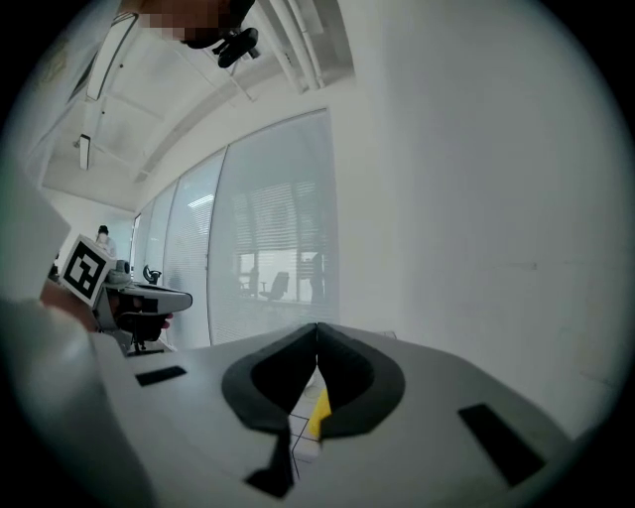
> Let me know the depth of pixel (213,243).
1066 millimeters
> How far off is pixel (449,222) from whoever took this picture?
611 millimeters
> How far is pixel (373,223) from where the picture was taken?
736 millimeters
> Need depth of pixel (407,166) from the camera.
706 millimeters
> what is distance of pixel (275,178) to the camera
963 millimeters
> What distance separates pixel (289,213) from the camera?
898 millimeters
